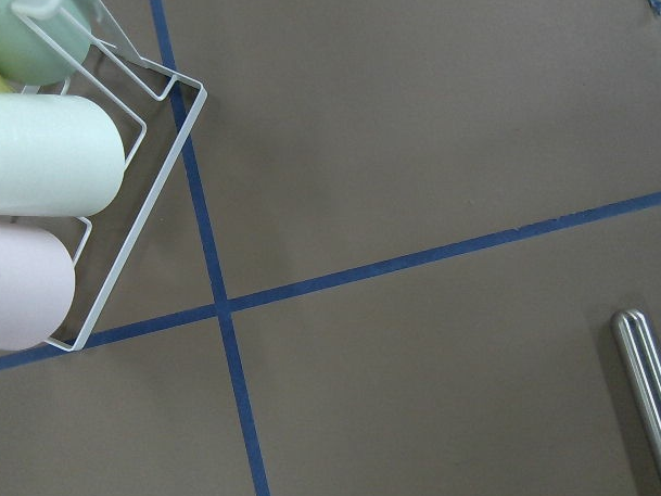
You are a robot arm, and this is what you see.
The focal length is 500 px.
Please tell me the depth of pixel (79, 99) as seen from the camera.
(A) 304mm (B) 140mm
(A)

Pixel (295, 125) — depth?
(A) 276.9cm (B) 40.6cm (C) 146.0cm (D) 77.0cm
(B)

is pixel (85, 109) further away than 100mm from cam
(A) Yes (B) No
(A)

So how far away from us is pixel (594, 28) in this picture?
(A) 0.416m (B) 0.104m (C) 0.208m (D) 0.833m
(A)

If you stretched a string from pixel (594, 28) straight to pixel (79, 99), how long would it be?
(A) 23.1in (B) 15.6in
(B)

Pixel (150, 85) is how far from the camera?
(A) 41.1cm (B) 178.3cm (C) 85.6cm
(A)

